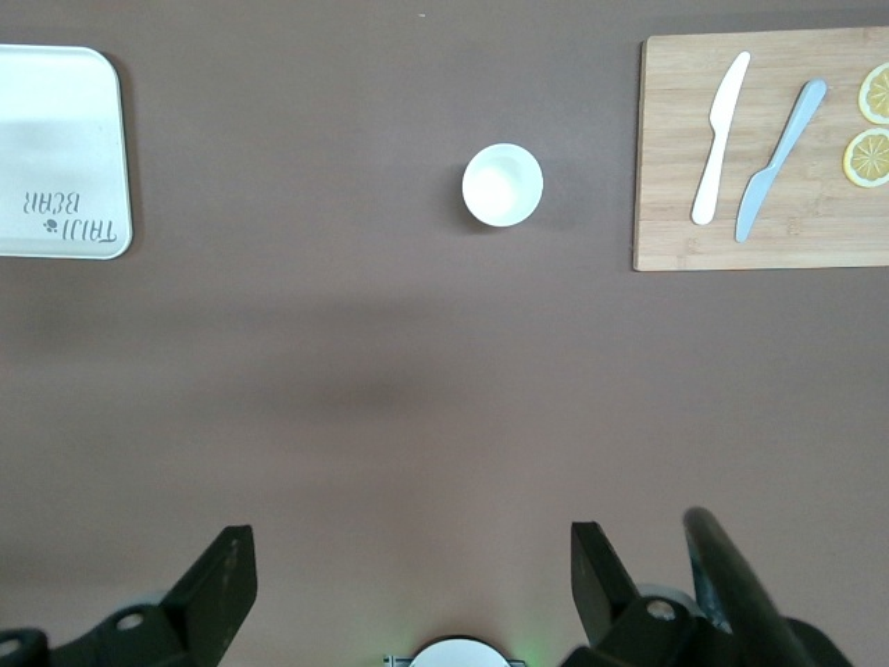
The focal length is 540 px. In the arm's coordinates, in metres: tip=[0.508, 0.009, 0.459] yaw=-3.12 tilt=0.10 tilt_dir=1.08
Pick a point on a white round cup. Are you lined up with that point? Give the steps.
White round cup: at (504, 177)
Going straight down, the gripper lands at: (452, 308)
Offset right in the picture ≈ 0.055 m
Offset up in the picture ≈ 0.140 m
Picture right, in the arm's axes = (cos(yaw), sin(yaw)) = (cos(-3.12), sin(-3.12)) = (-1.000, -0.022)
Picture up, in the arm's axes = (-sin(yaw), cos(yaw)) = (0.022, -1.000)
Move = offset right · picture right + offset up · picture up = 0.055 · (-1.000, -0.022) + 0.140 · (0.022, -1.000) = (-0.052, -0.141) m
Target = tip + move = (0.508, 0.009) + (-0.052, -0.141) = (0.456, -0.132) m
Length of the move = √((-0.052)² + (-0.141)²) = 0.150 m
Lined up (within 0.02 m)? 0.150 ≥ 0.02, so no
